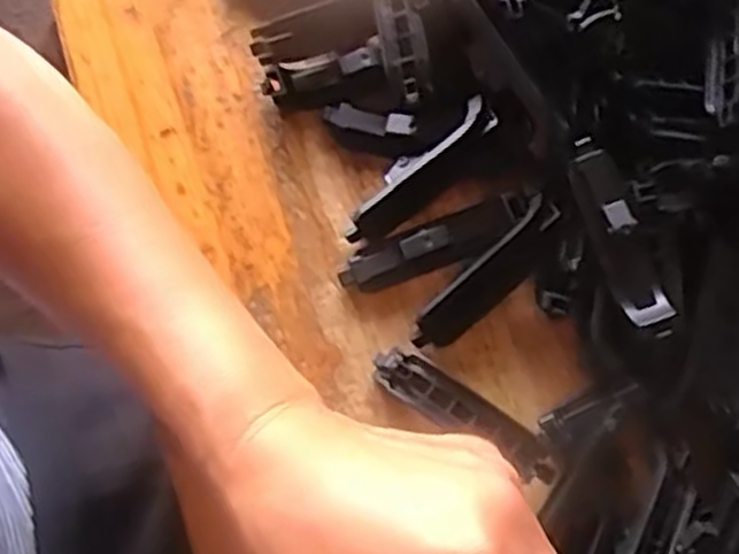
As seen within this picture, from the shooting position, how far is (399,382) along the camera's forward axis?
12.55 inches

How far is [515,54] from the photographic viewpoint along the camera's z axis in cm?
31.2

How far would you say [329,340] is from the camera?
0.333 metres

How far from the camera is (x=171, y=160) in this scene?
0.347 meters

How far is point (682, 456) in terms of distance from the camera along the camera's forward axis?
314 mm

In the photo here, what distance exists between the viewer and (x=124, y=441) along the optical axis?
0.460m

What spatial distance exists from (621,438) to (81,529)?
0.274 meters

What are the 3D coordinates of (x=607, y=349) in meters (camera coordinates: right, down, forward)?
(0.090, 0.028, 0.325)

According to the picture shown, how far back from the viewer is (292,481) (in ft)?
0.790

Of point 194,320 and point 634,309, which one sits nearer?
point 194,320

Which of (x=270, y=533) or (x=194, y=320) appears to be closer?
(x=270, y=533)

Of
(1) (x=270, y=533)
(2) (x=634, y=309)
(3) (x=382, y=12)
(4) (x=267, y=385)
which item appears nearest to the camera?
(1) (x=270, y=533)

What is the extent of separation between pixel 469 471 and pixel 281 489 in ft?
0.175

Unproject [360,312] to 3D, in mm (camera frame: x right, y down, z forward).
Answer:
(-4, 14, 337)

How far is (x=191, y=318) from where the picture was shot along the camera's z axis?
0.892ft

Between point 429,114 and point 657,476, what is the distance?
160 millimetres

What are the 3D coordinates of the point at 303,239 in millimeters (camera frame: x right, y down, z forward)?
(-26, -15, 341)

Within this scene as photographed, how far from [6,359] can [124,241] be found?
0.852 feet

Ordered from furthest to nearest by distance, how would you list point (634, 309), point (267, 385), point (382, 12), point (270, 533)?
point (382, 12), point (634, 309), point (267, 385), point (270, 533)

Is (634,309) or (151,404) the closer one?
(151,404)

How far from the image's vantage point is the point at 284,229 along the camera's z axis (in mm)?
340

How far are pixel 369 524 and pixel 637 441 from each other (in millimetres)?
137

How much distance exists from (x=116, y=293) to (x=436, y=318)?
11.9cm
